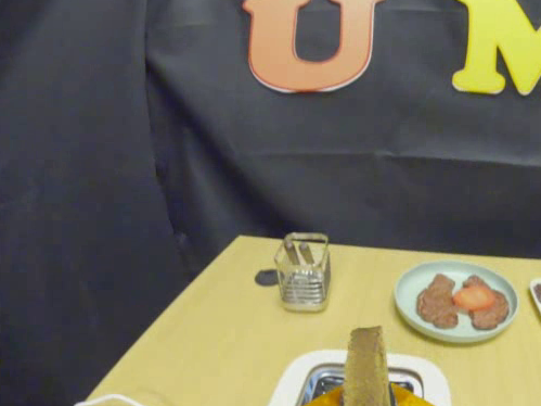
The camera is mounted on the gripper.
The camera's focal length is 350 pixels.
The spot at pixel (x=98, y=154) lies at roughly 0.69 m from the camera.
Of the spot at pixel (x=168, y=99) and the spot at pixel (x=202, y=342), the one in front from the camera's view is the spot at pixel (x=202, y=342).
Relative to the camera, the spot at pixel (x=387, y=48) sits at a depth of 0.66 m.
